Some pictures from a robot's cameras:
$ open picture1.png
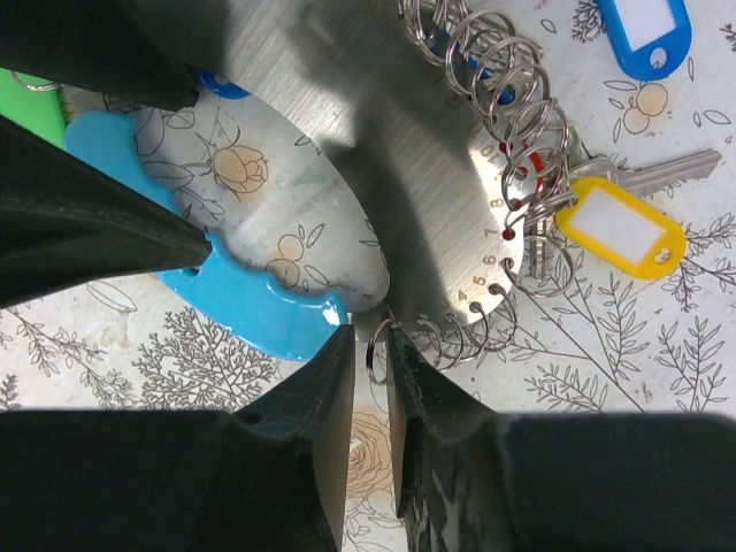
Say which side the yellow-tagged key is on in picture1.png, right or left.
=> right
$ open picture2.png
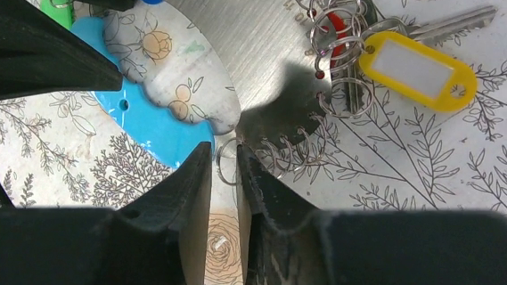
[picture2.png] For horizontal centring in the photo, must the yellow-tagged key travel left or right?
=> left
